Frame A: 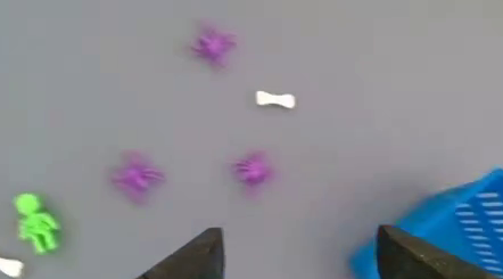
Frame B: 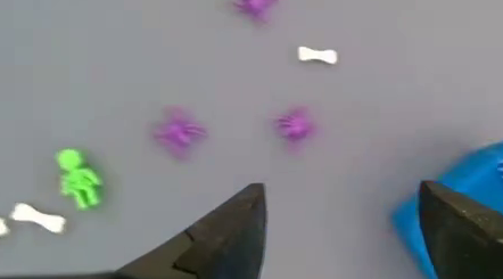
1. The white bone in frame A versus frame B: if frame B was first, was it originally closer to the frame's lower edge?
No.
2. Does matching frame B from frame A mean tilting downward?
Yes.
